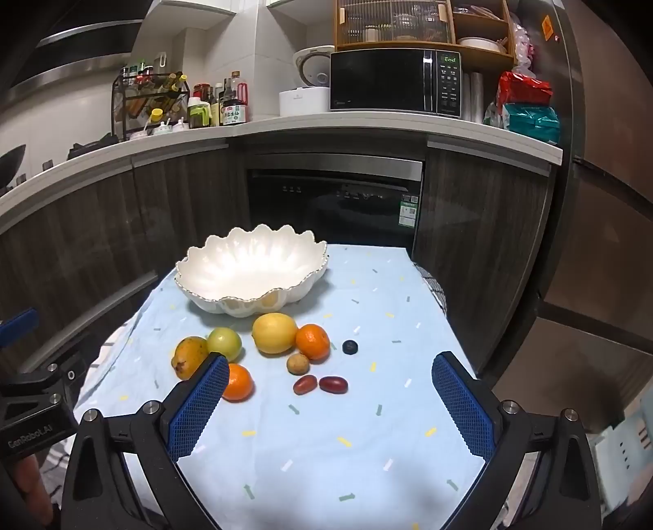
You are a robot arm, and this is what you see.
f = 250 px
<question>Does moving the microwave seen at (394, 84) to where the mandarin is mean moving it farther from the camera or closer to the camera?
[A] farther
[B] closer</question>
<answer>[B] closer</answer>
<question>The single blueberry: which way does the mandarin have to move to get there, right or left?
[A] left
[B] right</question>
<answer>[B] right</answer>
<question>If the robot picked up the large yellow lemon, which way would it have to carry it in the image to reach the microwave seen at (394, 84), down or up?
[A] down
[B] up</question>
<answer>[B] up</answer>
<question>Based on the image, is the large yellow lemon more than 0.03 meters across?
[A] No
[B] Yes</question>
<answer>[B] Yes</answer>
<question>Image-space vertical direction needed to move the built-in dishwasher onto the microwave seen at (394, 84): up or down?
[A] up
[B] down</question>
<answer>[A] up</answer>
